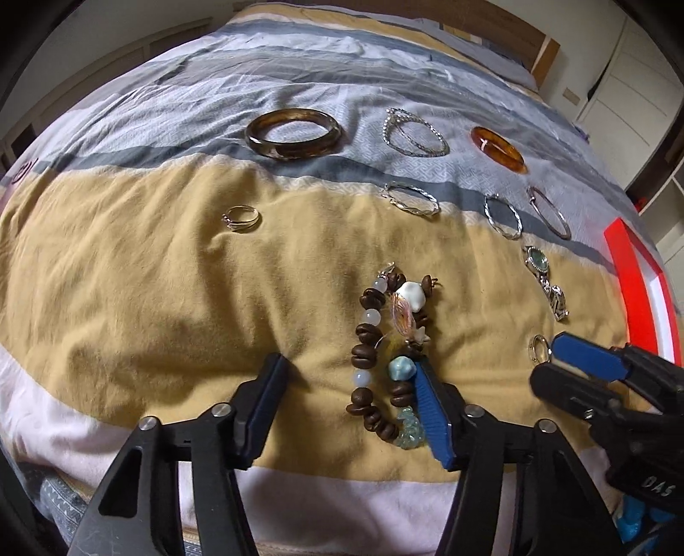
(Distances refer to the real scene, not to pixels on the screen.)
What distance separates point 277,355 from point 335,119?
0.638ft

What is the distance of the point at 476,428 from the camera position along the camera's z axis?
0.219 ft

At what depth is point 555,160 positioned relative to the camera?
12.24 inches

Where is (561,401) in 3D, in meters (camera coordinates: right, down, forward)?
(0.102, 0.053, 0.087)

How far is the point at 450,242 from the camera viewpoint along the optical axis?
15.0cm

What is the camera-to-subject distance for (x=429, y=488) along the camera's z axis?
84 mm

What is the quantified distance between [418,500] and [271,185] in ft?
0.598

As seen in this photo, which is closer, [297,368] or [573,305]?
[297,368]

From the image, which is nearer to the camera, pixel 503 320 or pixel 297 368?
pixel 297 368

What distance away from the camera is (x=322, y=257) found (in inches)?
4.78

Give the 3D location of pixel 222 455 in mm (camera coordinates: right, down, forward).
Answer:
(-33, 43, 53)

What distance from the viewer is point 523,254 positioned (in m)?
0.161

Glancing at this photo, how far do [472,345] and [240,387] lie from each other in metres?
0.103

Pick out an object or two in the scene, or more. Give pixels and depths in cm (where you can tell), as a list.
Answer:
- striped bedspread [128, 278]: 10.1 cm
- dark brown bangle [294, 133]
- small ring [241, 218]

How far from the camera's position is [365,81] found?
0.272m

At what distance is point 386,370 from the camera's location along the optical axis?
105mm

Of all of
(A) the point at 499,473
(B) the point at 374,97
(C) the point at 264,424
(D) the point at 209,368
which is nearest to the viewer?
(A) the point at 499,473
